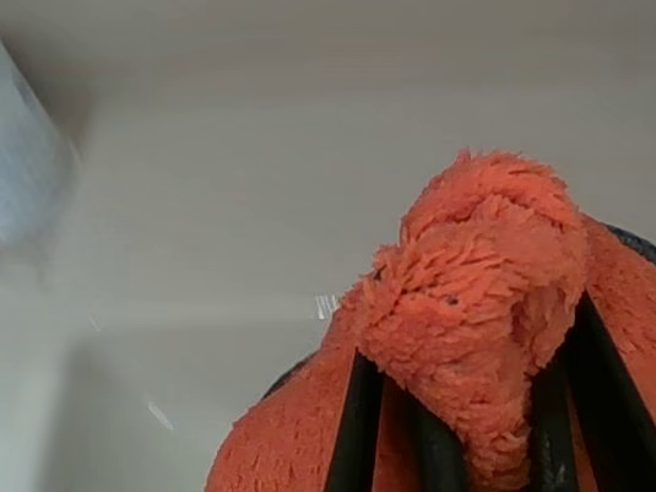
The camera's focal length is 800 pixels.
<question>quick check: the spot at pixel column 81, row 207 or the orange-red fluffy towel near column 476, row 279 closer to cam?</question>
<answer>orange-red fluffy towel near column 476, row 279</answer>
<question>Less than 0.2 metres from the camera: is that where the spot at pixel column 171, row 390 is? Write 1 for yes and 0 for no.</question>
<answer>0</answer>
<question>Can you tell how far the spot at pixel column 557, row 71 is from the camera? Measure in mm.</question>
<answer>345</answer>
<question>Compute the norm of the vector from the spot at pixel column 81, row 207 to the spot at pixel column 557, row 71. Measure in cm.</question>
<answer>21.9</answer>
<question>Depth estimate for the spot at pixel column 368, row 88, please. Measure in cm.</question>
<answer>36.8</answer>
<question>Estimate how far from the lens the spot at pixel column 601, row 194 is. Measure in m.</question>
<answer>0.307</answer>
